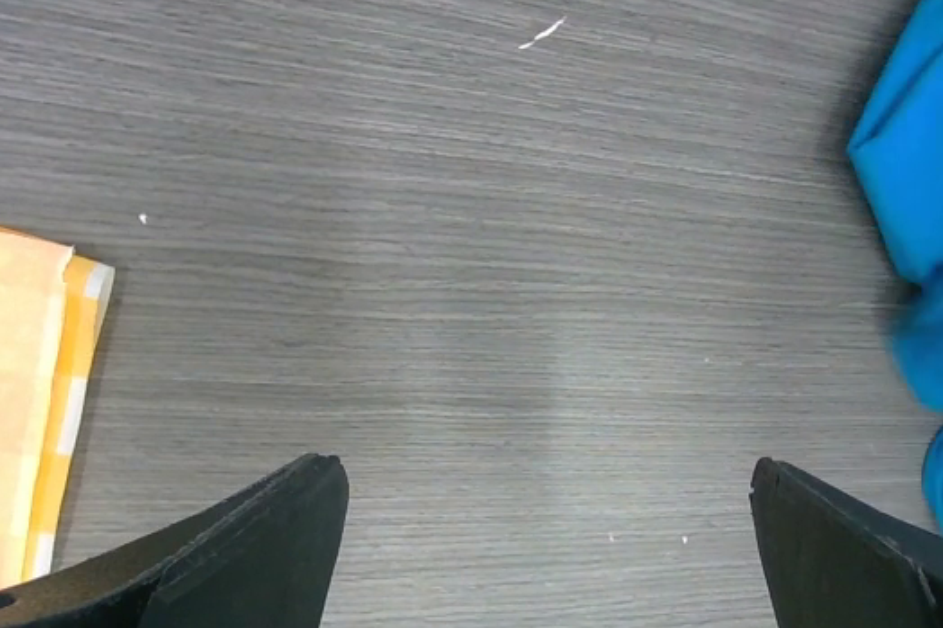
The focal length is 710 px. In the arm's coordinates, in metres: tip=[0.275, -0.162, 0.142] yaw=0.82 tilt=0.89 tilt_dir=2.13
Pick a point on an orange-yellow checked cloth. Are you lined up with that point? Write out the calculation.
Orange-yellow checked cloth: pixel (47, 294)
Spot straight below the gripper: (446, 426)
Gap right in the image ~ -0.128 m
Gap up in the image ~ 0.045 m
Image right, in the arm's axes = (cos(yaw), sin(yaw)) = (cos(0.82), sin(0.82)) = (0.682, 0.731)
Image up, in the arm's axes = (-sin(yaw), cos(yaw)) = (-0.731, 0.682)
Move = gap right * image right + gap up * image up = -0.128 * (0.682, 0.731) + 0.045 * (-0.731, 0.682) = (-0.120, -0.063) m
Goal = tip + move = (0.275, -0.162) + (-0.120, -0.063) = (0.155, -0.225) m
Distance to move = sqrt((-0.120)**2 + (-0.063)**2) = 0.136 m
Lined up (within 0.02 m)? 0.136 >= 0.02, so no
